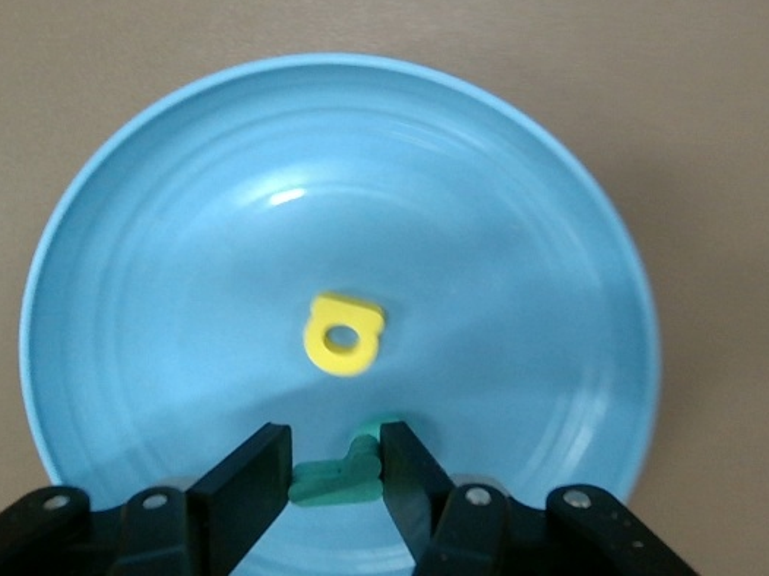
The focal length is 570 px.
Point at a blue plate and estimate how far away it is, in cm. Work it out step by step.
Location: (285, 180)
Edges: (29, 283), (644, 277)
Size in the image = √((644 − 29)² + (283 − 277)²) = 615 px
Real size ≈ 18.5 cm
Distance = focal length × real size / size in the image = 570 × 18.5 / 615 = 17.1 cm
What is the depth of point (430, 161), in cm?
18.1
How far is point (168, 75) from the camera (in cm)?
18.7
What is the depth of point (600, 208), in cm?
16.5
